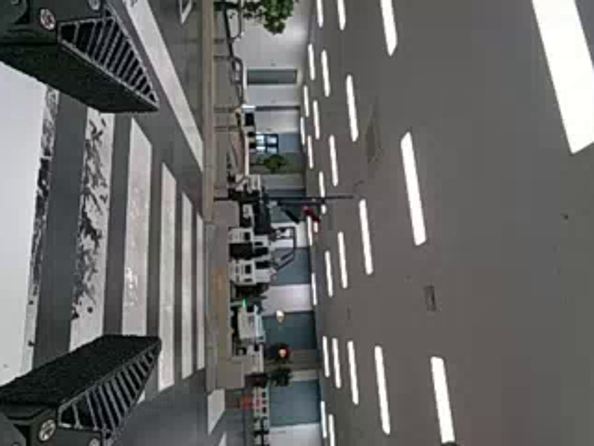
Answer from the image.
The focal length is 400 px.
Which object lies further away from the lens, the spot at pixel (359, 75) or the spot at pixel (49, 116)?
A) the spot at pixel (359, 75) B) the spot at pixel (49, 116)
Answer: A) the spot at pixel (359, 75)
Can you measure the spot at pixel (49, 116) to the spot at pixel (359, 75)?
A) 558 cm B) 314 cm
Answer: A) 558 cm
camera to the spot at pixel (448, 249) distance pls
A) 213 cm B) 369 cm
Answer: B) 369 cm
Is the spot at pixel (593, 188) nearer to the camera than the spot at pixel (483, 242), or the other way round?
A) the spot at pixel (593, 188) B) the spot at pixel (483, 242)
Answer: A) the spot at pixel (593, 188)
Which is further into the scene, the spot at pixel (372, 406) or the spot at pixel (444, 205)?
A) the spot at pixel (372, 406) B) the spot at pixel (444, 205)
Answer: A) the spot at pixel (372, 406)
